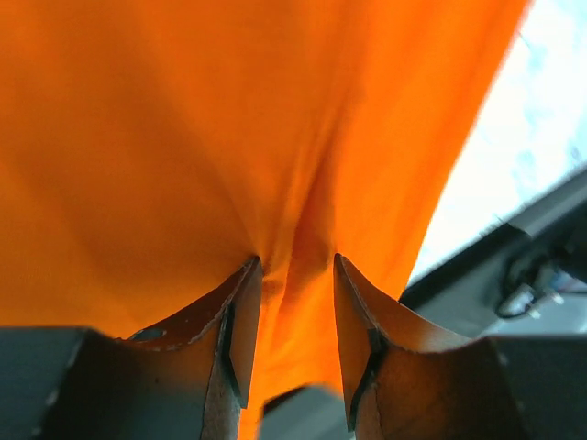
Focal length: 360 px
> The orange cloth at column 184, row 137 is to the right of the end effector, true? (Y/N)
N.
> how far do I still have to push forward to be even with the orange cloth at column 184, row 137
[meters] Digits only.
0.008
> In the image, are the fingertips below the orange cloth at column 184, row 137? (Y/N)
Y.
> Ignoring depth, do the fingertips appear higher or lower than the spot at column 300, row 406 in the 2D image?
Higher.
